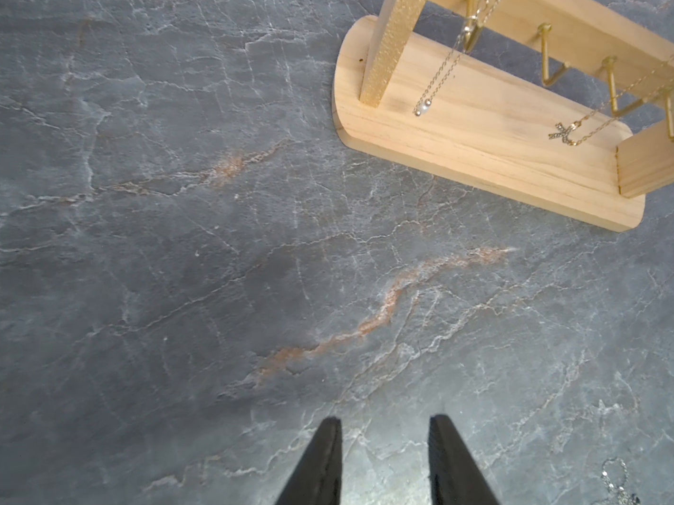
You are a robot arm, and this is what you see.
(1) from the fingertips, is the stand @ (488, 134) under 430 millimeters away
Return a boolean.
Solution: true
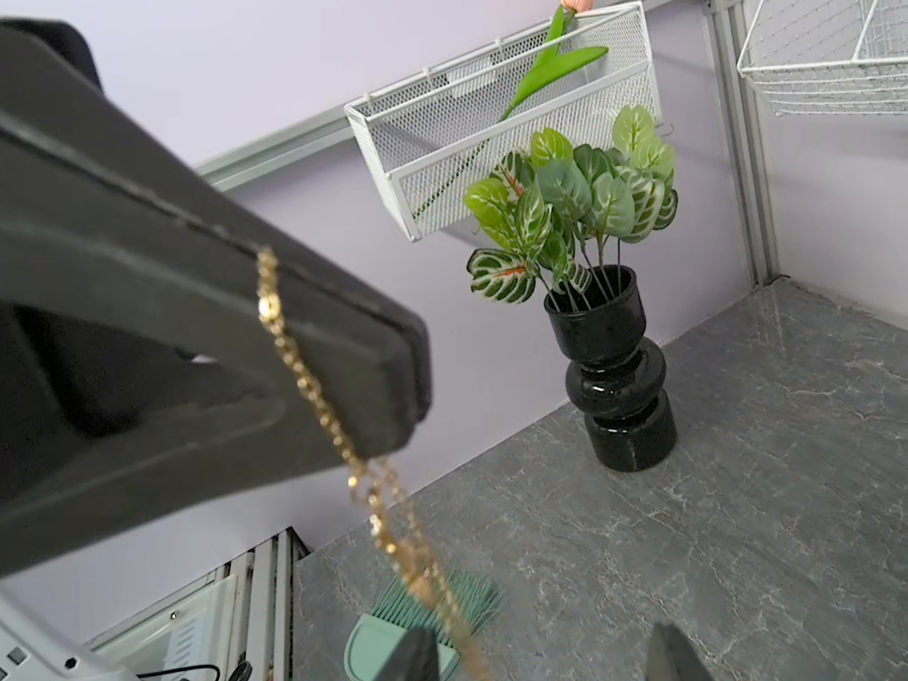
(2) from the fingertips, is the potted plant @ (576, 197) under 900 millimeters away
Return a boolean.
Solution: true
